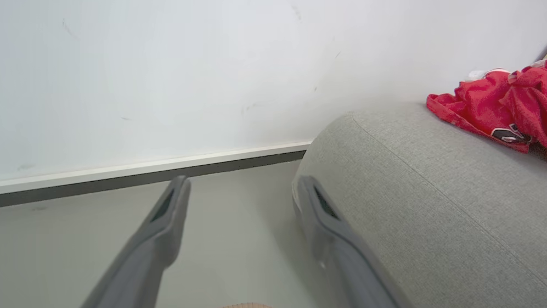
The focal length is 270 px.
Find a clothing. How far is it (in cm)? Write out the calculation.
Position in the image: (518, 106)
Edge pixels: (503, 144), (530, 65)
Apparent size = sqrt((530 - 503)^2 + (144 - 65)^2) = 83 px
Actual size ≈ 12.2 cm
Distance = focal length * actual size / apparent size = 270 * 12.2 / 83 = 39.7 cm
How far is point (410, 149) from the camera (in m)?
0.41
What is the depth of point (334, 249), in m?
0.08
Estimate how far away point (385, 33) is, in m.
0.70
